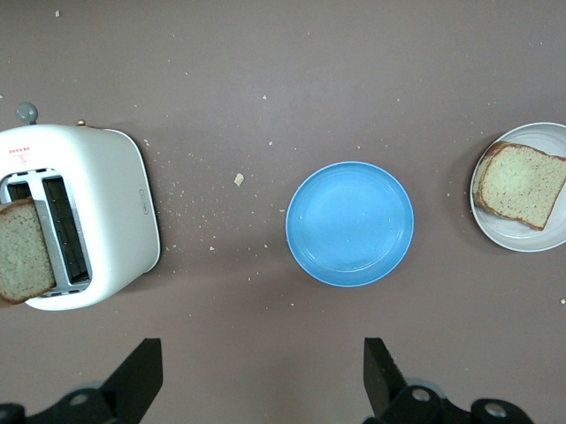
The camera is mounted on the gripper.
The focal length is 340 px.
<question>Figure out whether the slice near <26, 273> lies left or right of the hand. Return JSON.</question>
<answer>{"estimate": "left"}</answer>
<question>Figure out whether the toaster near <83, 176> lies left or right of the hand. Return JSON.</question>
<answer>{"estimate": "left"}</answer>
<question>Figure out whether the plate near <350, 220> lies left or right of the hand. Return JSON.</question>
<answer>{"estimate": "right"}</answer>
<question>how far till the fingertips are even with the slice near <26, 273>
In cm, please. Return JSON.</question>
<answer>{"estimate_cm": 21.0}</answer>
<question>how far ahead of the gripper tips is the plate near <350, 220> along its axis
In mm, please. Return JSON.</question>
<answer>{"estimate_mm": 386}</answer>
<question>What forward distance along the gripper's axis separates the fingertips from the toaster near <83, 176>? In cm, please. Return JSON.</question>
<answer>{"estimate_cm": 23.1}</answer>
